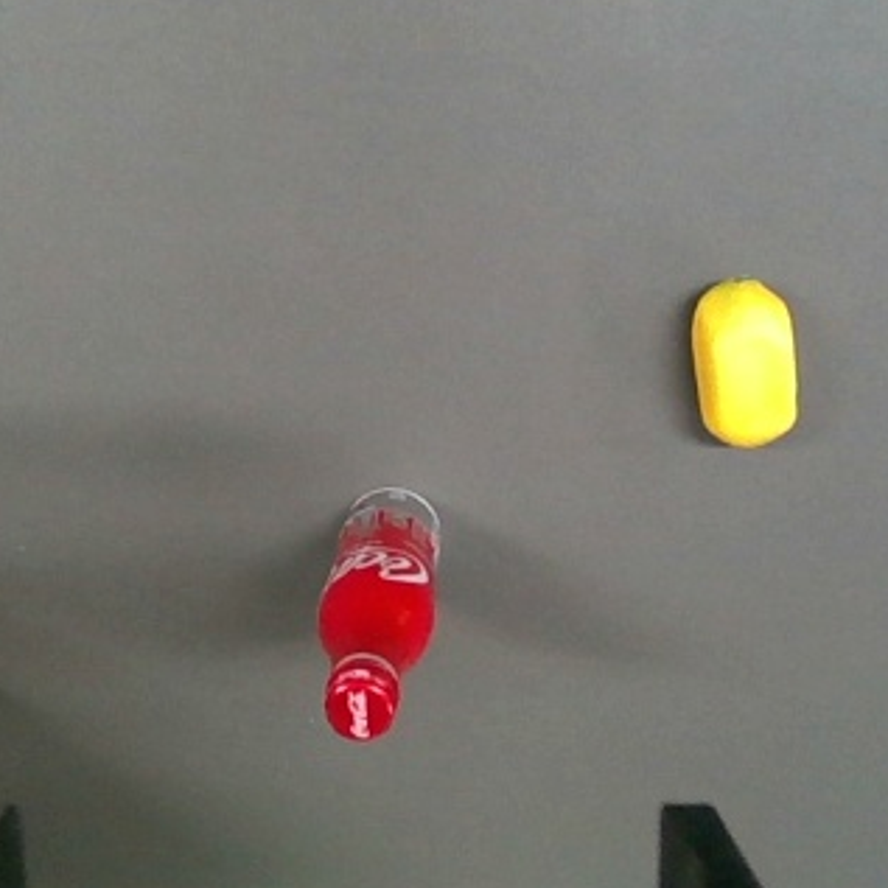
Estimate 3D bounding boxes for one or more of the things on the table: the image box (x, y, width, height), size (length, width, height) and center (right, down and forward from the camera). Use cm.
red soda bottle: [319, 487, 121, 255]; [4.8, 4.0, 18.5]; [-2.7, 6.5, 48.9] cm

